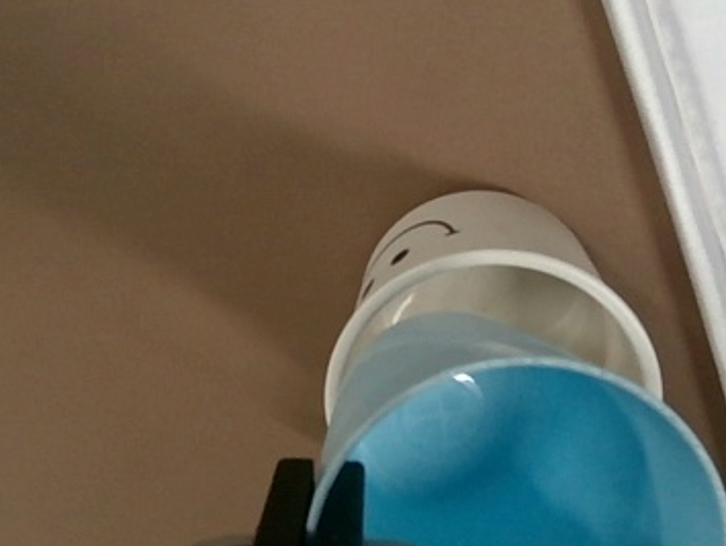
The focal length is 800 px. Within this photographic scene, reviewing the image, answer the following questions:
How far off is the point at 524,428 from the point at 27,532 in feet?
0.76

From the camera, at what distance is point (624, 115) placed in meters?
0.26

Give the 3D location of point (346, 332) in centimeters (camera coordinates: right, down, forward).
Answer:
(-0.4, 1.6, 21.7)

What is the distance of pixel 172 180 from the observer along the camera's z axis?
0.940 feet

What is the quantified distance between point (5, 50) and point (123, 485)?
0.18 m

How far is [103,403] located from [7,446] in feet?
0.15

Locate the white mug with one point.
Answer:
(475, 283)

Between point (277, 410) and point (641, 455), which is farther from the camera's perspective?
point (277, 410)

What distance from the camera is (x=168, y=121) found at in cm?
27.9

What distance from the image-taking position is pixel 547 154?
0.27 metres

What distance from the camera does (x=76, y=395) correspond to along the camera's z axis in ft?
1.04

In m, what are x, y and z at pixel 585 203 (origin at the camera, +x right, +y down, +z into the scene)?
(0.077, -0.024, 0.274)

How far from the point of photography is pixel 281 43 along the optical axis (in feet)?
0.88

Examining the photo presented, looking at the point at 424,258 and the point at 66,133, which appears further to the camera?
the point at 66,133

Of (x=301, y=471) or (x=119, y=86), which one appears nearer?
(x=301, y=471)

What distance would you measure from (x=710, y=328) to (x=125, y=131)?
0.718 feet

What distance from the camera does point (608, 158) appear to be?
26.8 centimetres

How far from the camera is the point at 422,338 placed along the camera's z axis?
0.599ft
